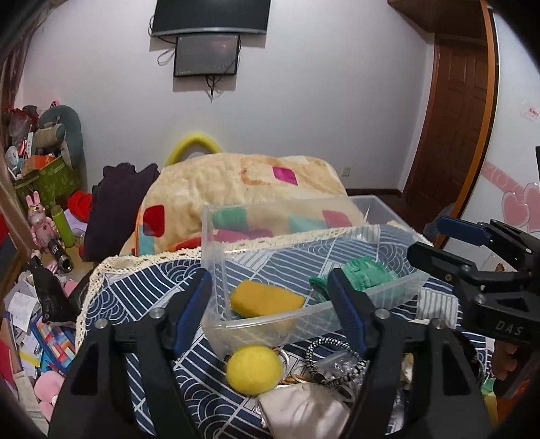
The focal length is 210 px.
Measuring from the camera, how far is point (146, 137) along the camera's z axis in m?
1.17

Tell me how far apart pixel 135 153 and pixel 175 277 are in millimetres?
1375

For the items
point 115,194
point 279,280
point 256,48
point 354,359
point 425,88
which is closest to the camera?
point 354,359

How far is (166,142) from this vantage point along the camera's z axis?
124.3cm

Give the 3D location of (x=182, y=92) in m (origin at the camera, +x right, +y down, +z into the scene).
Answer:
(-0.563, -0.816, 1.080)

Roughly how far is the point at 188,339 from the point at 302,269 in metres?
0.22

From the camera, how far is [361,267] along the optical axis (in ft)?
0.74

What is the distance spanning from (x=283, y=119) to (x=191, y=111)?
653 millimetres

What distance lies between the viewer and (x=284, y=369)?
0.16 metres

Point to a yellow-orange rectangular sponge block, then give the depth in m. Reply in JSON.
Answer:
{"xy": [267, 300], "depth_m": 0.187}

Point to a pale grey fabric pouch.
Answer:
[301,413]

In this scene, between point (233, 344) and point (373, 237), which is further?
point (373, 237)

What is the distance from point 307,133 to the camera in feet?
4.88

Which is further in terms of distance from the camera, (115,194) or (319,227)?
(115,194)

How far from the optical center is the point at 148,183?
0.61m

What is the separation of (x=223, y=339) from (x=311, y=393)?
0.270 feet

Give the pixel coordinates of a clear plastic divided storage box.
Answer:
(389, 291)

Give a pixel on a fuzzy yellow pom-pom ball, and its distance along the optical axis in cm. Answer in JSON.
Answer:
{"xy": [254, 369], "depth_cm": 12.8}

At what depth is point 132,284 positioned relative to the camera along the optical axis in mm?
220

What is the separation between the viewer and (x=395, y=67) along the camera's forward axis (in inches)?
49.30

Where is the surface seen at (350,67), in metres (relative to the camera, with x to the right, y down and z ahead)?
(0.631, -1.186, 1.221)
